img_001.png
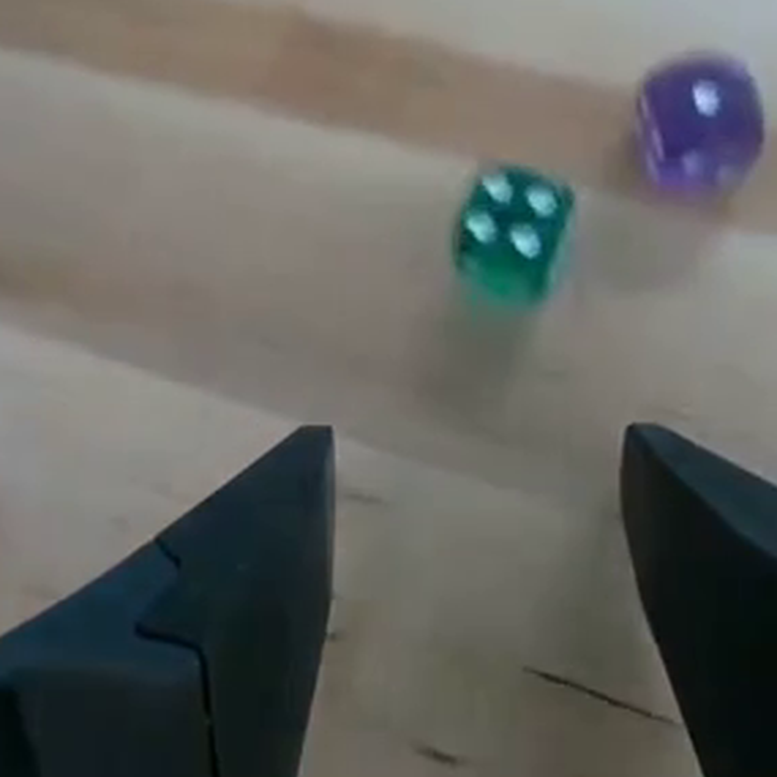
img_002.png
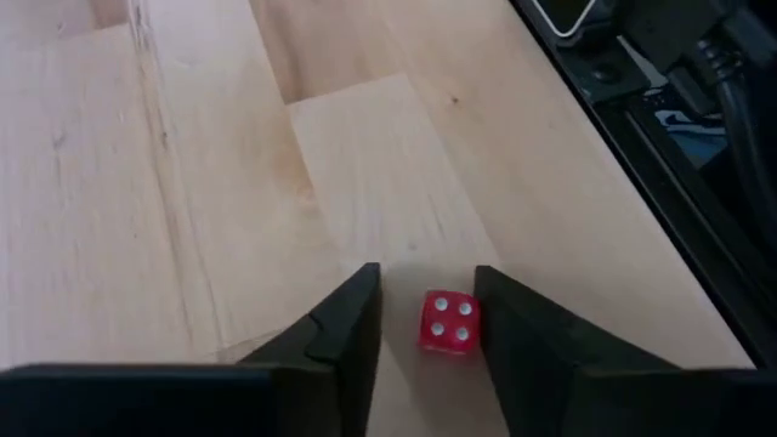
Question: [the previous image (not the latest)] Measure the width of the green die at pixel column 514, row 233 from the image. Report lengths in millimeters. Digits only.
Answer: 15

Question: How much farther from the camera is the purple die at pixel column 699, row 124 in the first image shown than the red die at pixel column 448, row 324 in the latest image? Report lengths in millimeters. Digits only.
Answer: 24

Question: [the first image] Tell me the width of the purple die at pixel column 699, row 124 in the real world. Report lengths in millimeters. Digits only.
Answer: 17

